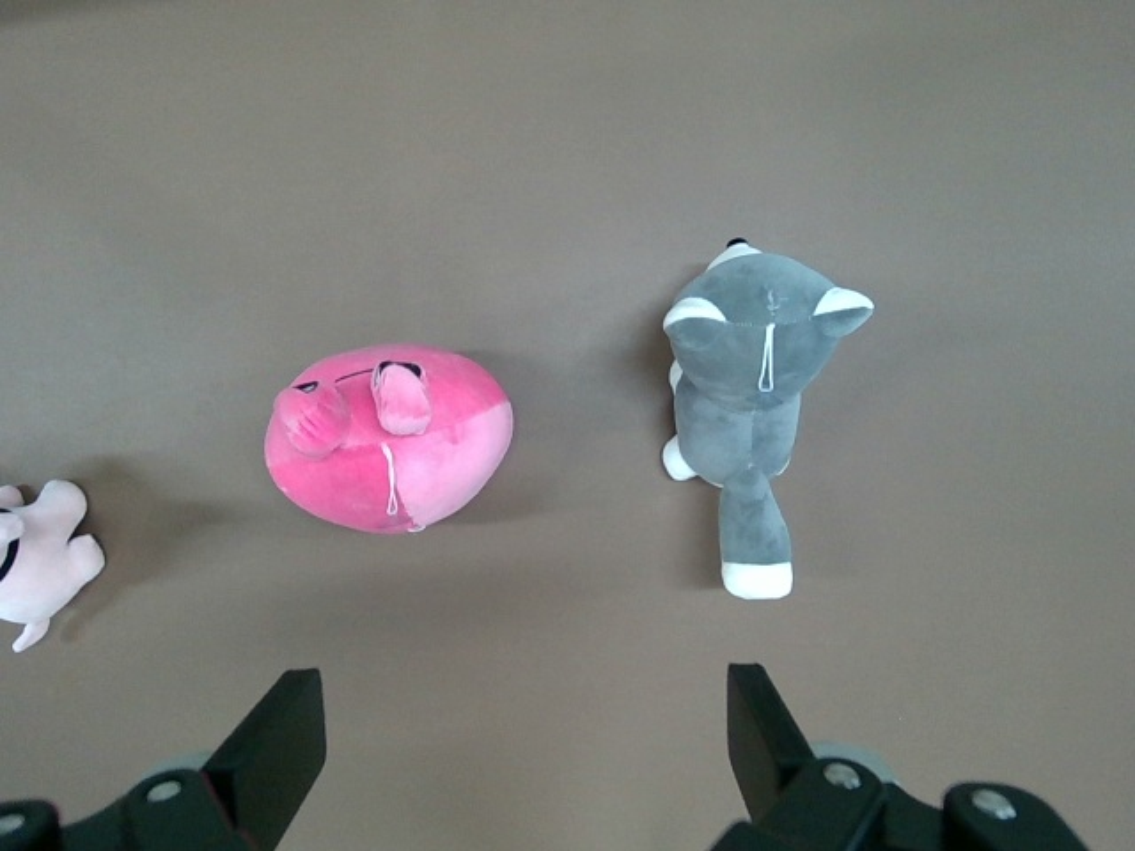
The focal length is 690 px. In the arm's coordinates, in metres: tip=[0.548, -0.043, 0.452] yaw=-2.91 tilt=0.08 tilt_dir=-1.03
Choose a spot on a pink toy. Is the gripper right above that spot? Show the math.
Pink toy: pixel (387, 435)
Going straight down, the gripper lands at: (567, 474)
Error right in the picture ~ -0.117 m
Error up in the picture ~ 0.045 m
Picture right, in the arm's axes = (cos(yaw), sin(yaw)) = (cos(-2.91), sin(-2.91)) = (-0.973, -0.230)
Picture up, in the arm's axes = (-sin(yaw), cos(yaw)) = (0.230, -0.973)
Move = error right * picture right + error up * picture up = -0.117 * (-0.973, -0.230) + 0.045 * (0.230, -0.973) = (0.124, -0.017) m
New position = tip + move = (0.548, -0.043) + (0.124, -0.017) = (0.672, -0.060) m
Length of the move = sqrt(0.124**2 + (-0.017)**2) = 0.125 m
Lined up (within 0.02 m)? 0.125 >= 0.02, so no
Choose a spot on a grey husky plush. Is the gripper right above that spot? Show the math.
Grey husky plush: pixel (758, 323)
Going straight down, the gripper lands at: (567, 474)
Error right in the picture ~ 0.131 m
Error up in the picture ~ 0.116 m
Picture right, in the arm's axes = (cos(yaw), sin(yaw)) = (cos(-2.91), sin(-2.91)) = (-0.973, -0.230)
Picture up, in the arm's axes = (-sin(yaw), cos(yaw)) = (0.230, -0.973)
Move = error right * picture right + error up * picture up = 0.131 * (-0.973, -0.230) + 0.116 * (0.230, -0.973) = (-0.101, -0.143) m
New position = tip + move = (0.548, -0.043) + (-0.101, -0.143) = (0.447, -0.186) m
Length of the move = sqrt((-0.101)**2 + (-0.143)**2) = 0.175 m
Lined up (within 0.02 m)? 0.175 >= 0.02, so no
